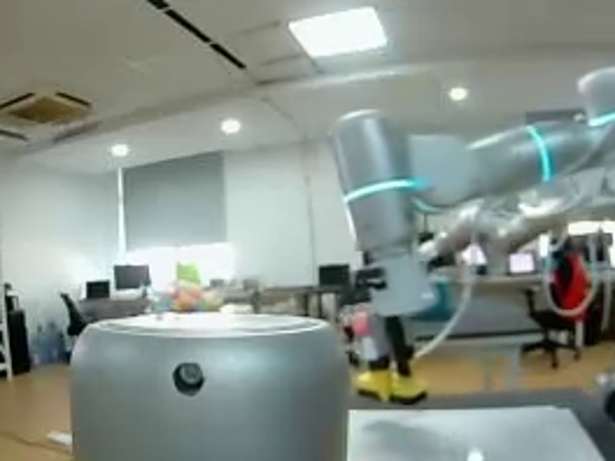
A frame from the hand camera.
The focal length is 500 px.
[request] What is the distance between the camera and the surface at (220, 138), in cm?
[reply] ~529.2 cm.
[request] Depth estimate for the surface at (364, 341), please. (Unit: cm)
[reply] ~68.5 cm.
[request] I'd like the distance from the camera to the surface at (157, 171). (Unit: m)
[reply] ~5.584 m.
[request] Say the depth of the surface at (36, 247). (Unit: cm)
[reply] ~489.9 cm.
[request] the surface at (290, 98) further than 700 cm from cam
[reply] Nope.
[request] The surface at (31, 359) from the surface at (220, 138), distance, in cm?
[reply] ~323.2 cm.
